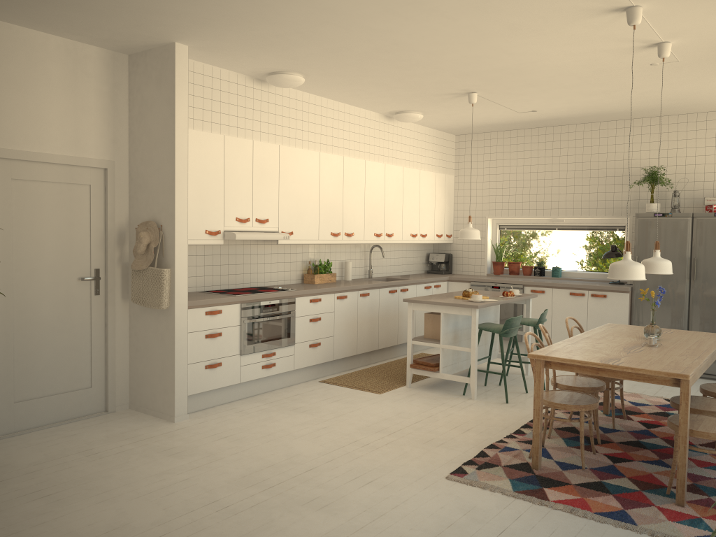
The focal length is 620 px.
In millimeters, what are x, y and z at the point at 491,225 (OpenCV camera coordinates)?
(1851, -534, 8615)

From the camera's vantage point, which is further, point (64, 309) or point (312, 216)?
point (312, 216)

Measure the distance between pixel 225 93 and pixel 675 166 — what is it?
511cm

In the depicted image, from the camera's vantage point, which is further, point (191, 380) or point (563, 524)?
point (191, 380)

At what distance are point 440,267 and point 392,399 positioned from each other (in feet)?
11.3

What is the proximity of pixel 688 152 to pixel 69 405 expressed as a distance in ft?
22.3

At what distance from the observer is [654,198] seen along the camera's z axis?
7.26 m

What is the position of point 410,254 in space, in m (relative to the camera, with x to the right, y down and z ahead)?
(0.72, -0.13, 8.57)

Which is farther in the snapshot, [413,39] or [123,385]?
[123,385]

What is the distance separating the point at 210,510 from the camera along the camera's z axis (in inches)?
130

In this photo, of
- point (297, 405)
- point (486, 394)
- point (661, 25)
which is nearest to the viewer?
point (661, 25)

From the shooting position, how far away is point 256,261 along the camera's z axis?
626cm

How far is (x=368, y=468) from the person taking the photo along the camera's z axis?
3.92 m

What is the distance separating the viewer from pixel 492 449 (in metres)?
4.21

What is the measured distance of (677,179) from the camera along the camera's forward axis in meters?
7.11

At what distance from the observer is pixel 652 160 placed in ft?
23.8

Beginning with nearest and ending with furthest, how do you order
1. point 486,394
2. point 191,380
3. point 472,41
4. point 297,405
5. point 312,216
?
point 472,41, point 191,380, point 297,405, point 486,394, point 312,216

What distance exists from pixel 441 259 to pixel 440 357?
10.2ft

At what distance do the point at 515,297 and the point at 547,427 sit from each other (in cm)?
178

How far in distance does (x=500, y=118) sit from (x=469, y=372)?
335 centimetres

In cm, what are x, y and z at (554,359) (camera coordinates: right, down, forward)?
(118, 57, 373)

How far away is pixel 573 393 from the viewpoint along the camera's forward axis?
13.9ft

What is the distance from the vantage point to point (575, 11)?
390cm
